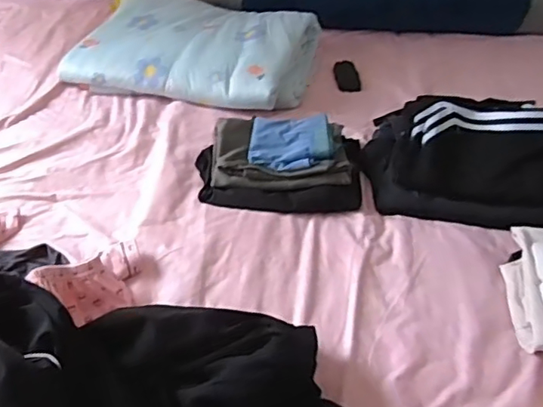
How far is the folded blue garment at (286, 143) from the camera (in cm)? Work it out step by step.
Edges: (247, 152), (338, 147)
Physical size ≈ 16.0 cm
Apparent size = sqrt((338 - 247)^2 + (152 - 147)^2) = 91 px
Focal length ≈ 570 px
Distance = focal length * physical size / apparent size = 570 * 16.0 / 91 = 100.2 cm
